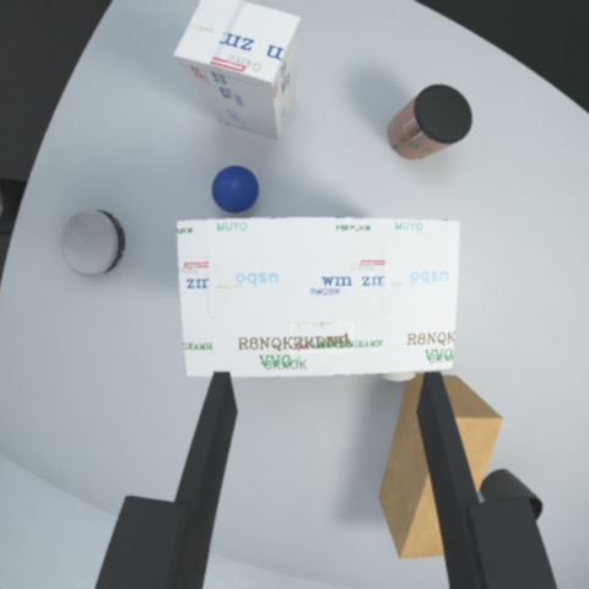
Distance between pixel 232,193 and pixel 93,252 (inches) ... 7.7 in
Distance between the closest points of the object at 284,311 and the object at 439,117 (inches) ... 3.5 in
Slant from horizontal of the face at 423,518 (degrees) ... 0°
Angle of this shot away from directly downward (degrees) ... 10°
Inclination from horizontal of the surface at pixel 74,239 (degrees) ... 0°
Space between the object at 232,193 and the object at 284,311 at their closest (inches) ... 0.4 in
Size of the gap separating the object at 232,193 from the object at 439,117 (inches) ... 6.8 in
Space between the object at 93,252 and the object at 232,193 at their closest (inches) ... 5.1 in
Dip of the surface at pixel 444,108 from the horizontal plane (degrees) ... 0°
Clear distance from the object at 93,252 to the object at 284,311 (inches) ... 5.6 in
